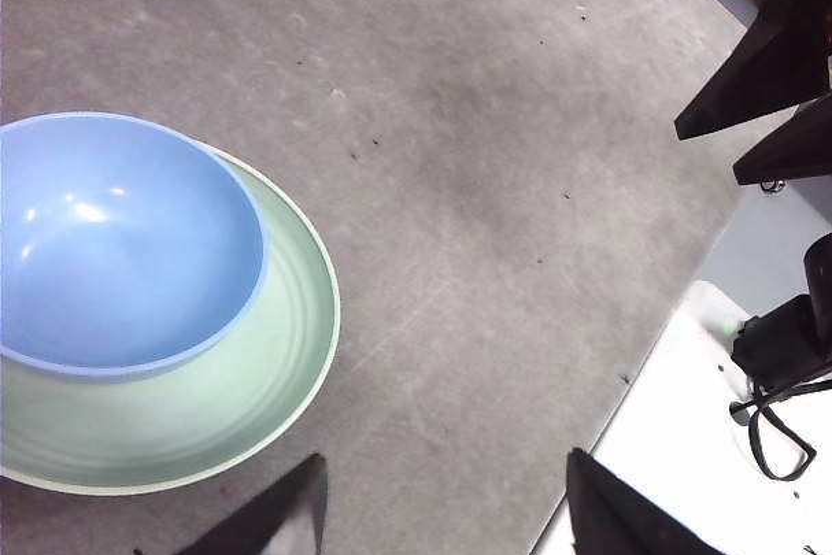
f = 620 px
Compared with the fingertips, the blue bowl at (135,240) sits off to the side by 15.4 centimetres to the left.
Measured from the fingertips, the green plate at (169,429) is 21.4 centimetres away.
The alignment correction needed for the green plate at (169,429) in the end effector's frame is 13.1 centimetres to the left and 7.9 centimetres down.
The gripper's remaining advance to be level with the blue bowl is 19.5 centimetres.
